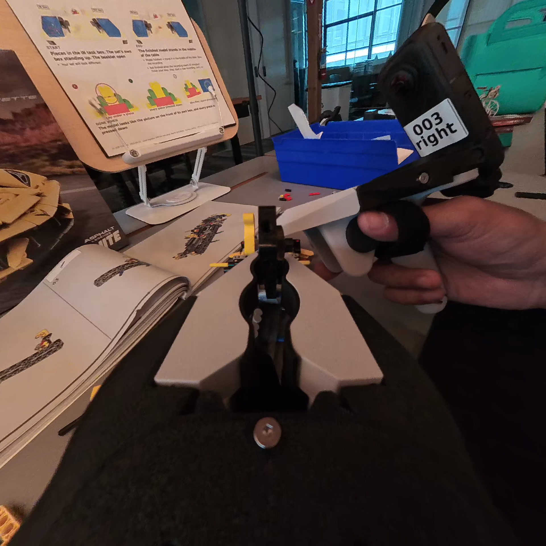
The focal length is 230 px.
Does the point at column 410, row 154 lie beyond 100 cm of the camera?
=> No.
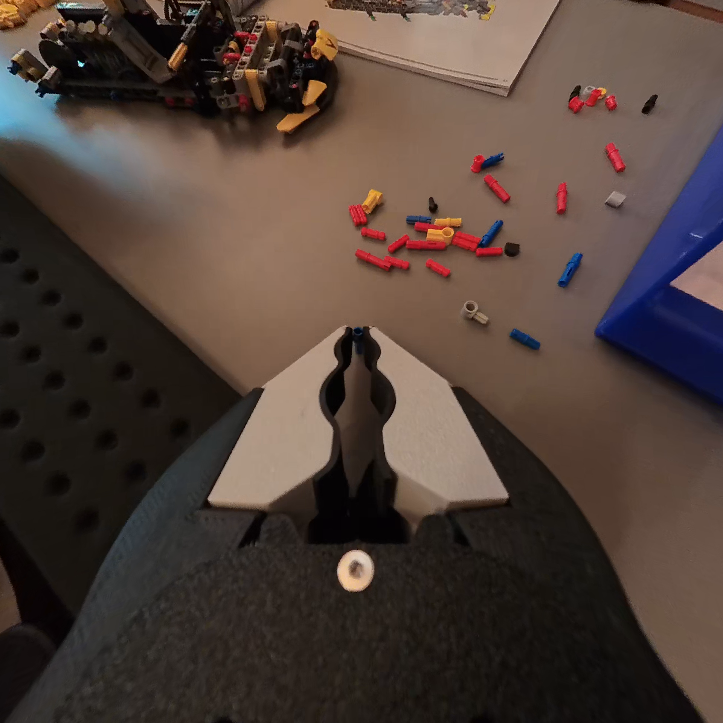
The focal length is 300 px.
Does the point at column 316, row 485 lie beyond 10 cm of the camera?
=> No.
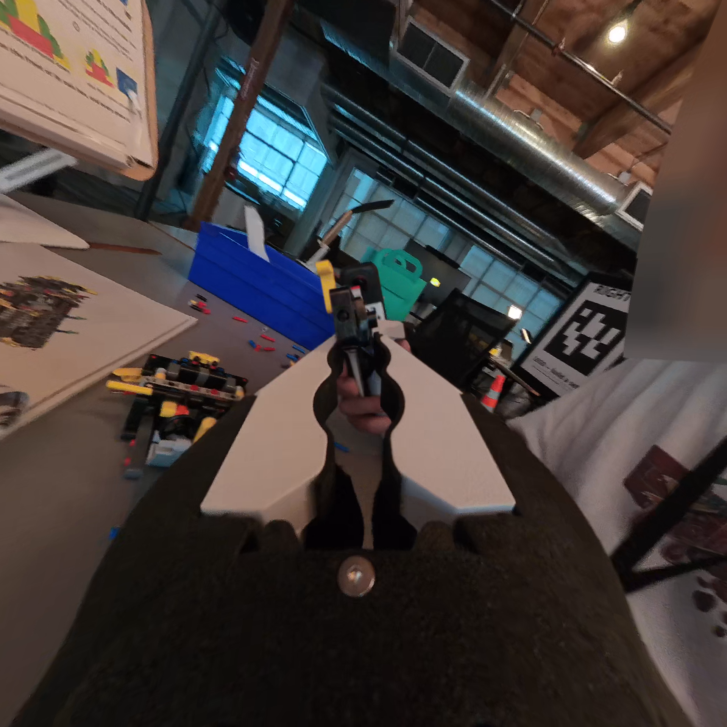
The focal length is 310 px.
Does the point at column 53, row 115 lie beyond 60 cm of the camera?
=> No.
